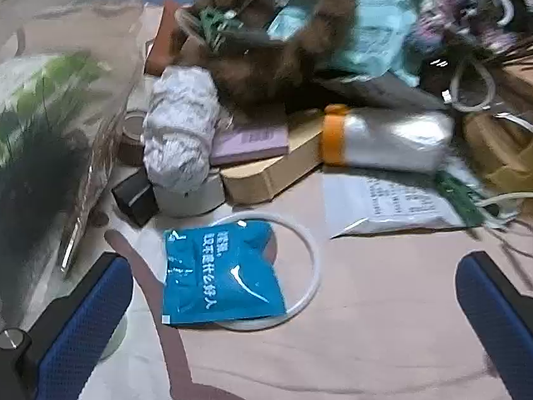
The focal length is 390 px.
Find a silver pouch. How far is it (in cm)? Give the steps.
Location: (389, 205)
Endpoints: (325, 204), (440, 195)
Apparent size = √((440 − 325)² + (204 − 195)²) = 115 px
Physical size ≈ 7.7 cm
Depth = focal length × physical size ÷ apparent size = 390 × 7.7 ÷ 115 = 26.1 cm
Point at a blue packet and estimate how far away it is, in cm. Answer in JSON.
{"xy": [222, 275], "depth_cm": 19.5}
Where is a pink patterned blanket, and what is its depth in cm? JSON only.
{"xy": [358, 345], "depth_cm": 17.4}
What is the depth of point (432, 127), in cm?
24.2
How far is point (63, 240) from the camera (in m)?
0.203
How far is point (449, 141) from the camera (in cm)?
23.9
